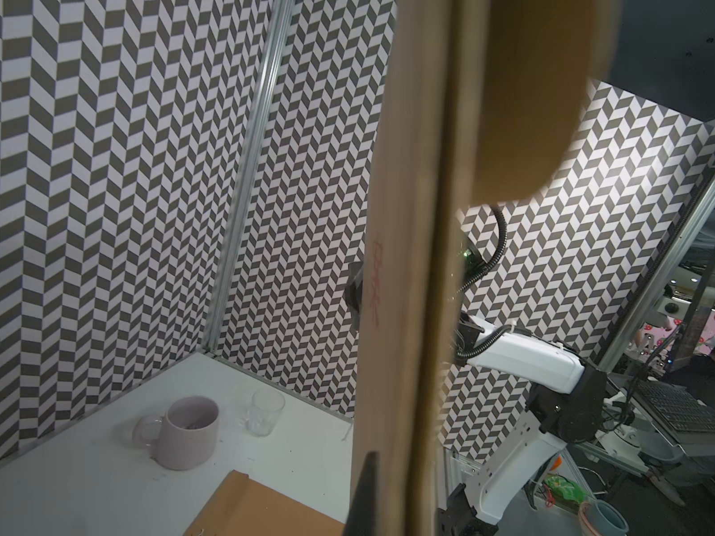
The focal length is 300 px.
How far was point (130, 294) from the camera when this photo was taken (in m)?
0.613

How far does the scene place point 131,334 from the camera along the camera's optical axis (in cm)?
64.3

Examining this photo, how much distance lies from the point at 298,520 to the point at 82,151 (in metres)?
0.661

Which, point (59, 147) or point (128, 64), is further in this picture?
point (128, 64)

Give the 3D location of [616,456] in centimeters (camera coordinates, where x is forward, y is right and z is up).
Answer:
(97.4, 90.6, -61.7)

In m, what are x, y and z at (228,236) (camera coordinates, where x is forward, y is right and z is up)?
(0.828, -0.344, 0.075)

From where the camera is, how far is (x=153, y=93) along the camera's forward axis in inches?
20.93

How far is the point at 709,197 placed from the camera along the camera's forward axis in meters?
0.594

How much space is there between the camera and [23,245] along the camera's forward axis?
0.431 m

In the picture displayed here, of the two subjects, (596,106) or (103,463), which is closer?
(103,463)

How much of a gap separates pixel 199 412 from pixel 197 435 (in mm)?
70

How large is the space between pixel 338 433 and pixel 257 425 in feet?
0.685

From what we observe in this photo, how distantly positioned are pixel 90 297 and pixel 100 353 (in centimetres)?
12.3

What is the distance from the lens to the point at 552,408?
41.8 cm

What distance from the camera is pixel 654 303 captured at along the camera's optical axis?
650 mm

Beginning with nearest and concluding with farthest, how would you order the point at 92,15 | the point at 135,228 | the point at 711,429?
the point at 92,15 < the point at 135,228 < the point at 711,429

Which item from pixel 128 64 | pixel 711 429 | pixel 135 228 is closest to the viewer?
pixel 128 64

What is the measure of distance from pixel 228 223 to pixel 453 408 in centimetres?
77.0

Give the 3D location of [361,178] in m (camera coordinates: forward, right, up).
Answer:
(0.760, 0.015, 0.204)

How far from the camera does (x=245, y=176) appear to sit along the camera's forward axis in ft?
2.601

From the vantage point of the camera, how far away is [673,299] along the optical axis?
640mm

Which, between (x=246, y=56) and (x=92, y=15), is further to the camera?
(x=246, y=56)

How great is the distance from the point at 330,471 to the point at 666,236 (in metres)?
0.896
